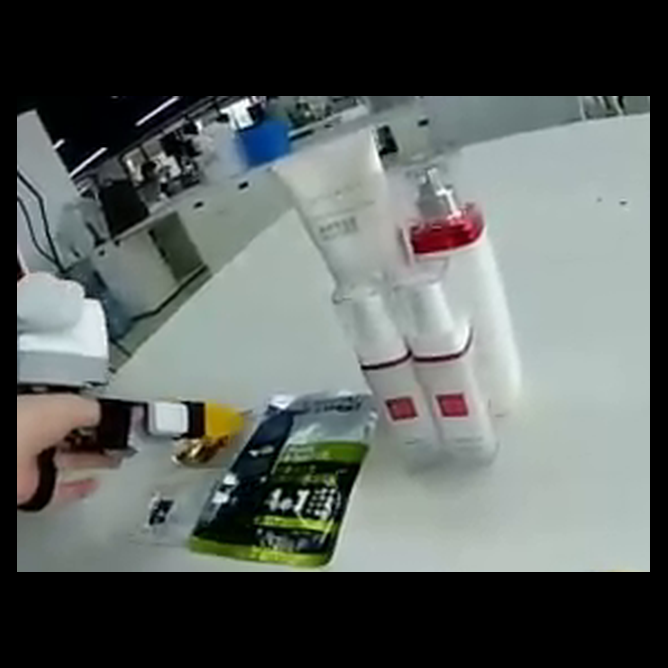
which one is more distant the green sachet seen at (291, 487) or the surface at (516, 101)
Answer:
The surface at (516, 101).
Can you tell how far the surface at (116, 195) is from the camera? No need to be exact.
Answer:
Approx. 3344 millimetres.
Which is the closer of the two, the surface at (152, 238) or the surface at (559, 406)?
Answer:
The surface at (559, 406).
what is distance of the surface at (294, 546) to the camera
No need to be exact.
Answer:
Approx. 258 millimetres.
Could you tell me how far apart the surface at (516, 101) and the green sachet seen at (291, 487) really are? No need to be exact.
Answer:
Approx. 1111 millimetres.
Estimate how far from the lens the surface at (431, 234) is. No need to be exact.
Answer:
Approx. 236 millimetres.
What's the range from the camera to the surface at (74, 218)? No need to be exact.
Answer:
Approx. 3509 millimetres.
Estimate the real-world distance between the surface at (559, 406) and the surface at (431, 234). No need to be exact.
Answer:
Approx. 134 millimetres.
